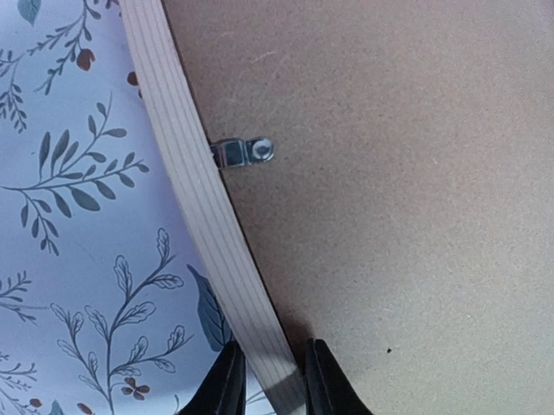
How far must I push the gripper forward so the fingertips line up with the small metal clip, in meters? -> 0.030m
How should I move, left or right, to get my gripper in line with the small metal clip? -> left
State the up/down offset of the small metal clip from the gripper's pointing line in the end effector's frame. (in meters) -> up 0.062m
